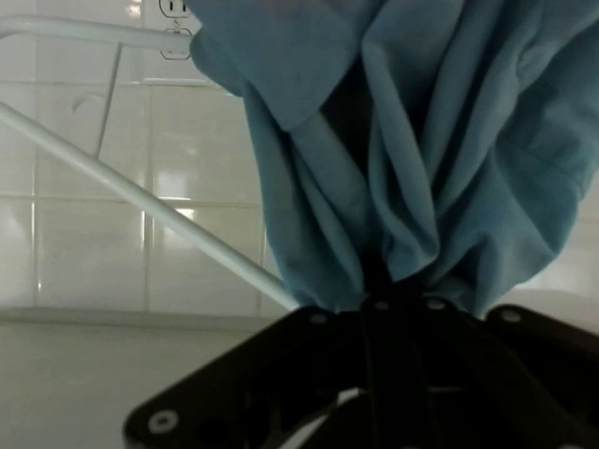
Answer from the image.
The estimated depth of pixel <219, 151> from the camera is 44.4 centimeters.
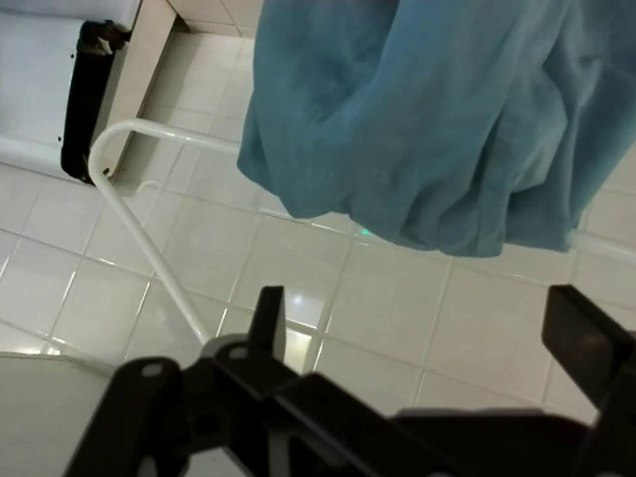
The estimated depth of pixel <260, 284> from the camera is 55.3 centimeters.
